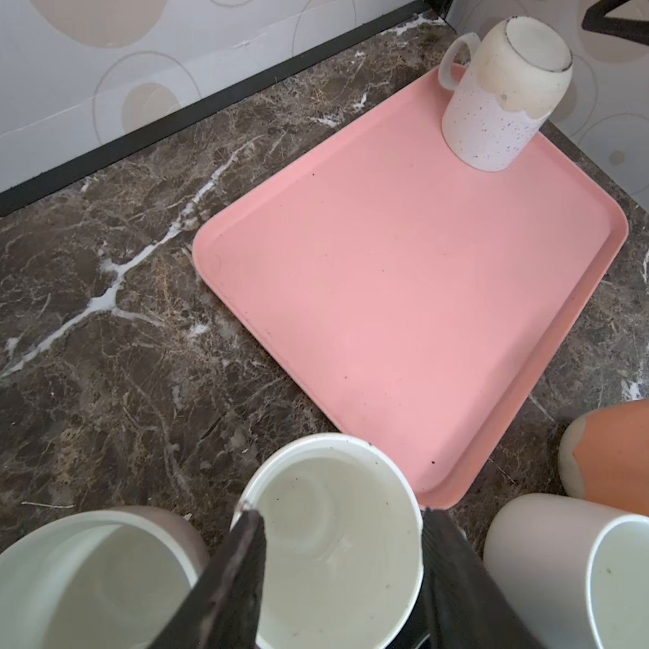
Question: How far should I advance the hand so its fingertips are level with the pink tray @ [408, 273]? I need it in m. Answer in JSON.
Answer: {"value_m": 0.242}

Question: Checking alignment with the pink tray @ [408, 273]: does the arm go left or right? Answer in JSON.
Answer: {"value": "right"}

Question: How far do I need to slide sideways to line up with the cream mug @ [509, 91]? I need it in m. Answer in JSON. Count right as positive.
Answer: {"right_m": 0.145}

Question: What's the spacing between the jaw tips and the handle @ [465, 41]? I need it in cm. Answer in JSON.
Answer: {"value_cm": 42.8}

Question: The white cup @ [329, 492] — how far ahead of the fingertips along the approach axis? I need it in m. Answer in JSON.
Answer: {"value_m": 0.105}

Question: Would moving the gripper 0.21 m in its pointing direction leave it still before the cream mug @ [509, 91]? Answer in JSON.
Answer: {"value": true}

